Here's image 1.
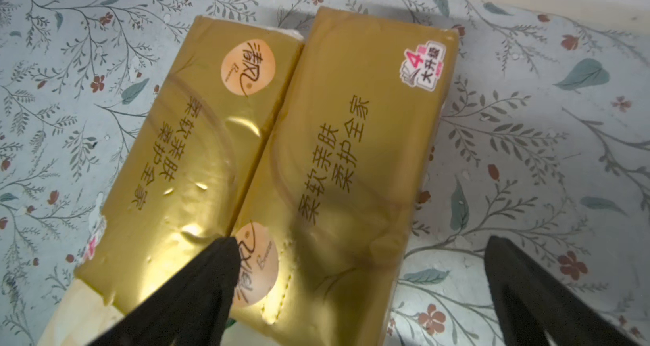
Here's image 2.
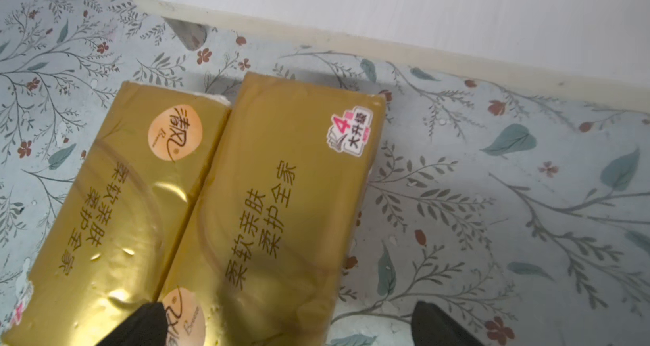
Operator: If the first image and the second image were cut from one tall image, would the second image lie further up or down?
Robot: up
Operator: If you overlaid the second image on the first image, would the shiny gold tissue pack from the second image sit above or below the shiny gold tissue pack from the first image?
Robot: below
